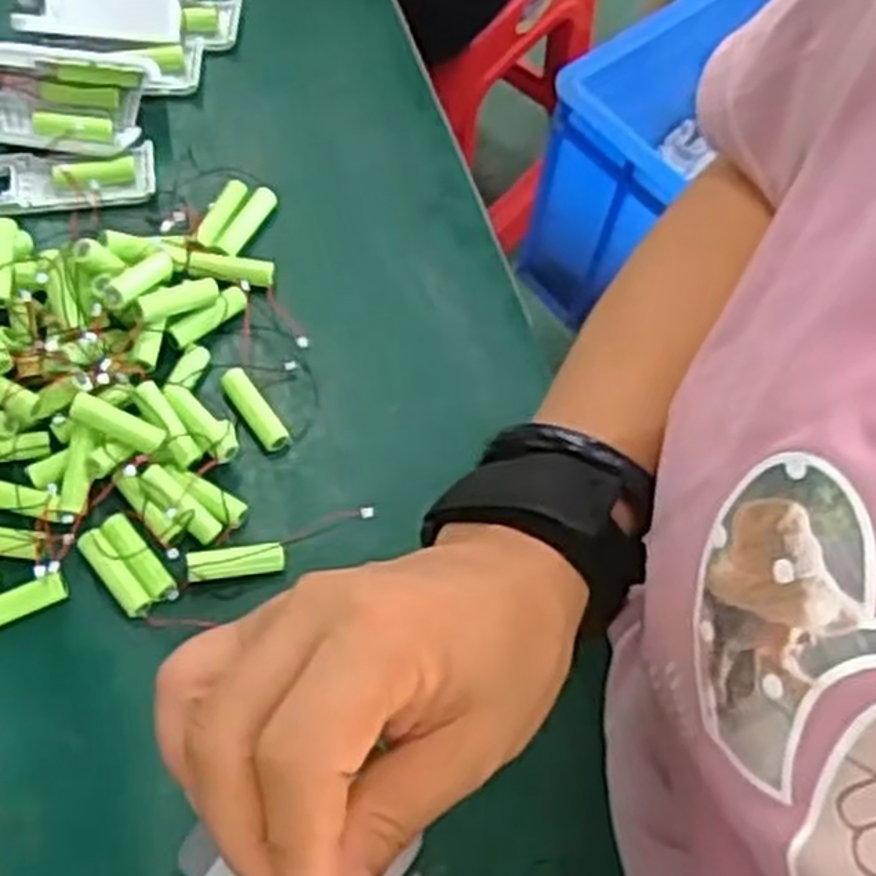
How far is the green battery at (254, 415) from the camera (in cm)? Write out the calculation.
Opposite edges: (225, 370), (283, 450)
Physical size: about 5.3 cm
Size in the image = sqrt((283 - 225)^2 + (450 - 370)^2) = 99 px
Focal length: about 1070 px
Distance from the camera = focal length * physical size / size in the image = 1070 * 5.3 / 99 = 57.3 cm
